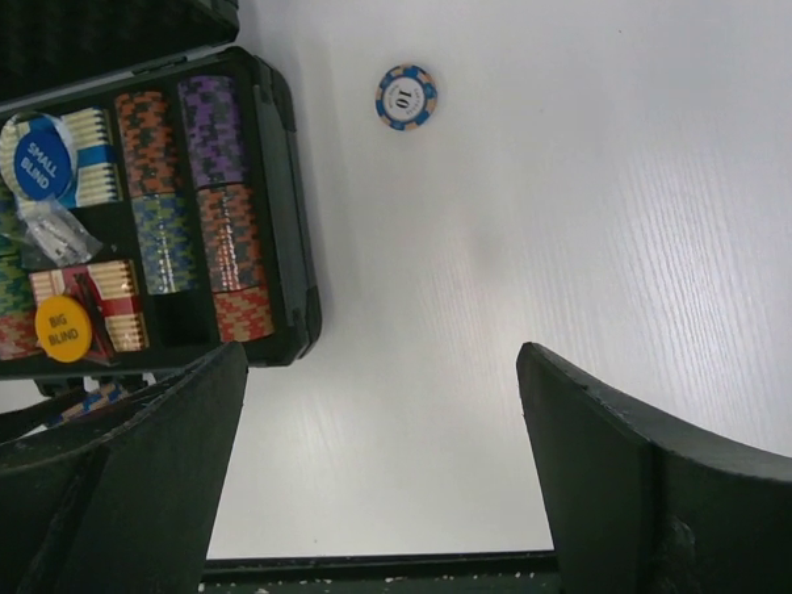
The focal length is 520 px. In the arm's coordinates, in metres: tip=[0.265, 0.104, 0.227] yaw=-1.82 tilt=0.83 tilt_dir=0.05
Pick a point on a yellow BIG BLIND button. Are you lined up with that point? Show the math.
Yellow BIG BLIND button: at (63, 325)
Where the gripper would land if it went straight down: (480, 286)
Offset right in the image ≈ -0.285 m
Offset up in the image ≈ -0.032 m
Image right, in the arm's axes = (cos(yaw), sin(yaw)) = (cos(-1.82), sin(-1.82)) = (-0.247, -0.969)
Image up, in the arm's axes = (-sin(yaw), cos(yaw)) = (0.969, -0.247)
Move = offset right * image right + offset up * image up = -0.285 * (-0.247, -0.969) + (-0.032) * (0.969, -0.247) = (0.039, 0.284) m
Target = tip + move = (0.265, 0.104) + (0.039, 0.284) = (0.304, 0.388) m
Distance to move = sqrt(0.039^2 + 0.284^2) = 0.287 m
Lined up (within 0.02 m)? 0.287 >= 0.02, so no
